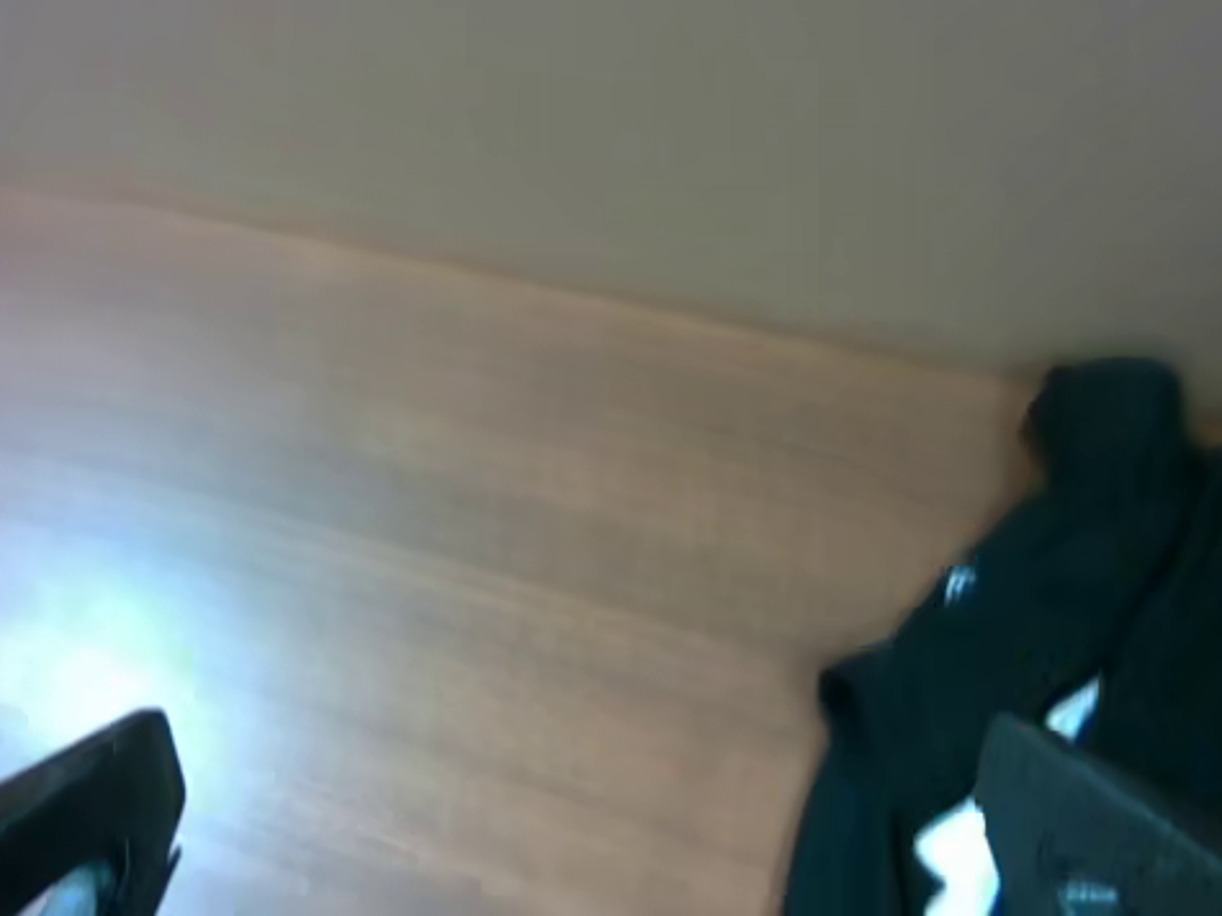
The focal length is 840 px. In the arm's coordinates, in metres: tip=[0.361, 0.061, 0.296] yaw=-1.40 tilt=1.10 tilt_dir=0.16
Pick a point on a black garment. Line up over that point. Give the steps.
Black garment: at (1084, 569)
Spot straight below the gripper: below the picture
Gap right in the picture ≈ 0.247 m
Gap up in the picture ≈ 0.180 m
Picture right, in the arm's axes = (cos(yaw), sin(yaw)) = (cos(-1.40), sin(-1.40)) = (0.170, -0.985)
Picture up, in the arm's axes = (-sin(yaw), cos(yaw)) = (0.985, 0.170)
Move = gap right * picture right + gap up * picture up = 0.247 * (0.170, -0.985) + 0.180 * (0.985, 0.170) = (0.219, -0.213) m
Goal = tip + move = (0.361, 0.061) + (0.219, -0.213) = (0.580, -0.152) m
Length of the move = sqrt(0.219^2 + (-0.213)^2) = 0.305 m
Lined up before the move (within 0.02 m)? 0.305 >= 0.02, so no
